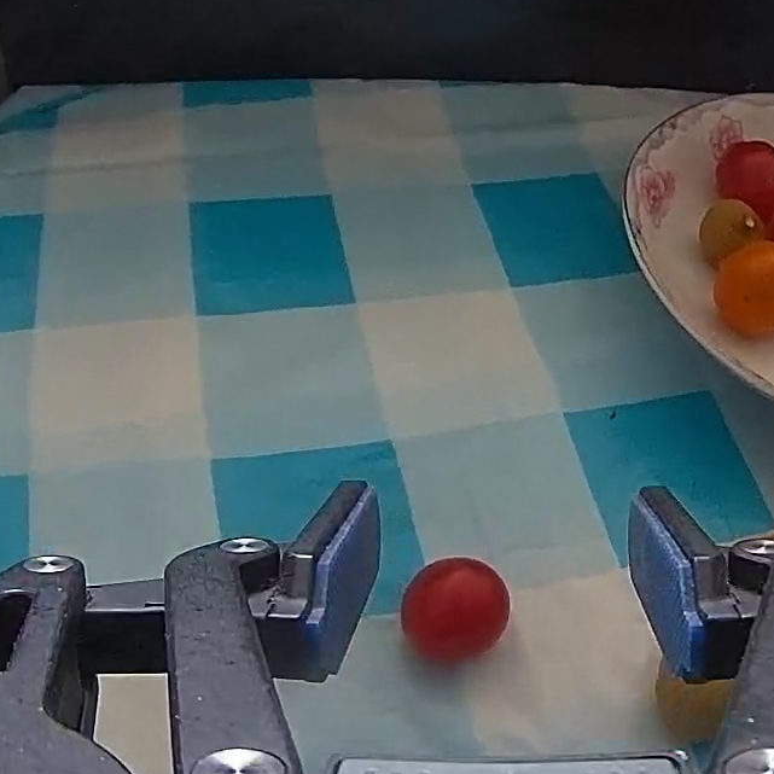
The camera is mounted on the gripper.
- Suppose a camera move to centre the blue checked cloth @ column 152, row 318 is too small. Which side of centre will the blue checked cloth @ column 152, row 318 still be on, right or left? Format: JSON
- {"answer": "left"}
- If a spotlight crossed the photo starting at the right edge, would it light the blue checked cloth @ column 152, row 318 after or before lighting the centre? Format: JSON
- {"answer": "after"}
